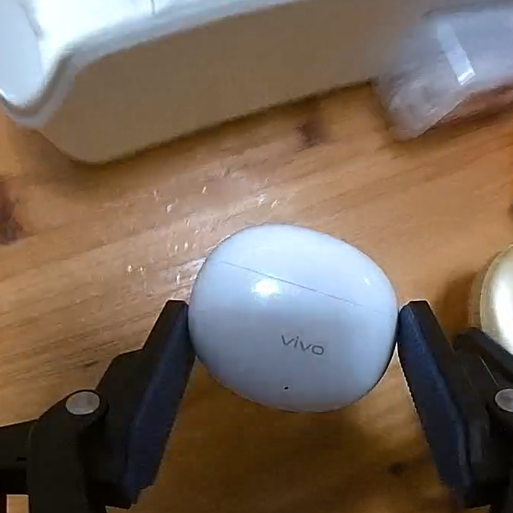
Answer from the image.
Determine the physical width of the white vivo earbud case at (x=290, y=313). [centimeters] To grasp the white vivo earbud case at (x=290, y=313), the gripper must open about 4.9cm.
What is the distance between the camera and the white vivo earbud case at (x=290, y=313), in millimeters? Seen from the camera, the white vivo earbud case at (x=290, y=313) lies at a depth of 100mm.
